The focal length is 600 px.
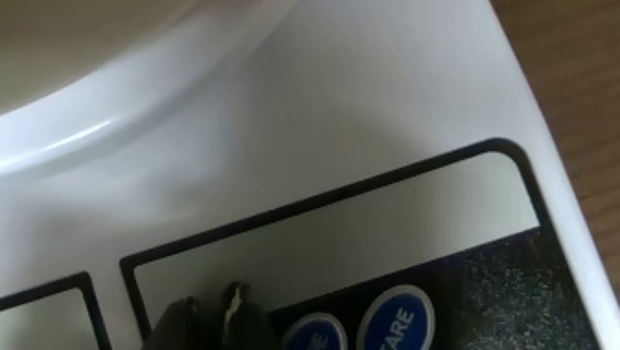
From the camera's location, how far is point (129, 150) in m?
0.098

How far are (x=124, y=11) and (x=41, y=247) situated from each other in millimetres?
42

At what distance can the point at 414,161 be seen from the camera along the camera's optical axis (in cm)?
10.1

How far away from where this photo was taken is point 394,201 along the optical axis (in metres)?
0.100

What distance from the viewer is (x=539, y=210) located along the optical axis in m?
0.101

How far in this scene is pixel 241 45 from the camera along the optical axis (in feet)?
0.328

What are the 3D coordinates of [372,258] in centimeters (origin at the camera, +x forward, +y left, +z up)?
(9.9, -0.9, -1.3)

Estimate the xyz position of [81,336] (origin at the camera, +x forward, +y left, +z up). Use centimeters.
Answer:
(9.5, 3.7, -2.6)

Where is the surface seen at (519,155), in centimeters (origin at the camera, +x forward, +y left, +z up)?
(10.2, -3.3, 0.3)

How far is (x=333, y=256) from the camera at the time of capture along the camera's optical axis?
0.099 m

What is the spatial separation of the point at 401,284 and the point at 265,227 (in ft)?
0.076

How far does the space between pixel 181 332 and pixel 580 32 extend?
0.098 metres

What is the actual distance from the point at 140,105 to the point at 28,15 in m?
0.023

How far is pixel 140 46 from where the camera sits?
9.5 cm

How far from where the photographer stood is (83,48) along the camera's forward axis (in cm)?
9.1

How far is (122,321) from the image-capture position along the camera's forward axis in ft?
0.315

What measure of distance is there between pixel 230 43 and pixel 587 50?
0.073 metres
